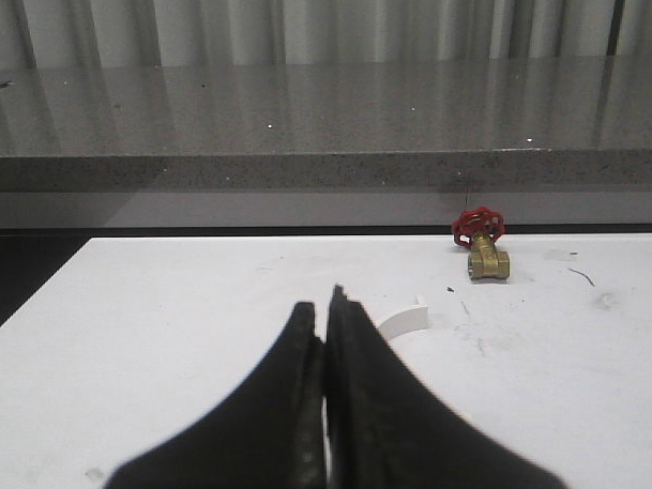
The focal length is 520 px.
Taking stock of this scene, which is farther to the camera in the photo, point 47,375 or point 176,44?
point 176,44

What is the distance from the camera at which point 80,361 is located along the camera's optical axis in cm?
40.9

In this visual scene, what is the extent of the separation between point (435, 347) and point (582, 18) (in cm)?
94.3

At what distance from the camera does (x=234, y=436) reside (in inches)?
2.72

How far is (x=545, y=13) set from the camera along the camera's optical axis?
1039 mm

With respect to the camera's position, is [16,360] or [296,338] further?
[16,360]

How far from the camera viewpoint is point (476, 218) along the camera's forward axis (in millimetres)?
517

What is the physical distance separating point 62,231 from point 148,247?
12.2 cm

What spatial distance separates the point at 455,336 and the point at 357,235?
7.78 inches

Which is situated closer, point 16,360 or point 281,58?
point 16,360

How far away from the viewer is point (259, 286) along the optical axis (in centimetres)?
49.7

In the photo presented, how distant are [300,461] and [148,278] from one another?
0.48 metres

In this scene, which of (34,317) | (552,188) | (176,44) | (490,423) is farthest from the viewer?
(176,44)

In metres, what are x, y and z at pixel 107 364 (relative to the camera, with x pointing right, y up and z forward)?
(-0.165, -0.090, 0.406)

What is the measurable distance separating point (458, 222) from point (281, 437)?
0.48 m

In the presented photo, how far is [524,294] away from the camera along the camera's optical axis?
1.525ft

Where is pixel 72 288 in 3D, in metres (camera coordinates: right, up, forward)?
(-0.240, -0.041, 0.506)

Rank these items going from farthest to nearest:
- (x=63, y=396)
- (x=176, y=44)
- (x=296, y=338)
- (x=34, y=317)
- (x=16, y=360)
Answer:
(x=176, y=44) → (x=34, y=317) → (x=16, y=360) → (x=63, y=396) → (x=296, y=338)

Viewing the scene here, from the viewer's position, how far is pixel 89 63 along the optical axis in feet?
3.87

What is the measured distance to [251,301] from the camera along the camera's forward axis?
47.5cm

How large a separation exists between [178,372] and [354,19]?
921 millimetres

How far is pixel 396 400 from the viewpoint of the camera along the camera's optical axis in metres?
0.08

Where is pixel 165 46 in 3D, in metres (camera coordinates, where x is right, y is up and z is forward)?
(-0.345, 0.426, 1.119)
